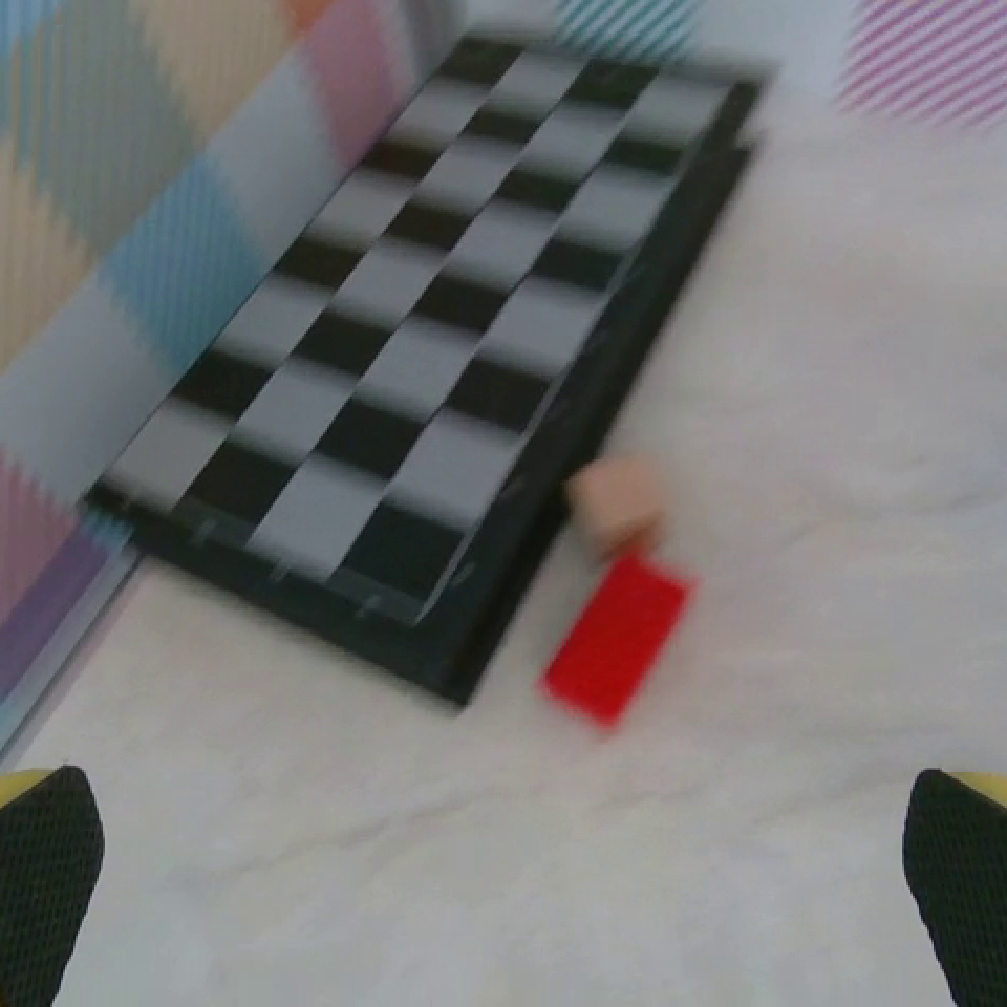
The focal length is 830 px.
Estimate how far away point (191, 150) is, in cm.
39.5
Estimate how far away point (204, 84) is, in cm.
39.0
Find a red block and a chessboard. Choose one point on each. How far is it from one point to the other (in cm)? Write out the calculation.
Red block: pixel (617, 636), depth ≈ 30.6 cm
Chessboard: pixel (424, 355), depth ≈ 35.9 cm
Offset across the image ≈ 13.7 cm
Depth offset = 35.9 − 30.6 = 5.3 cm
Total distance = √(offset across the image² + depth offset²) = √(13.7² + 5.3²) = 14.7 cm
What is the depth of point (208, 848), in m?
0.305
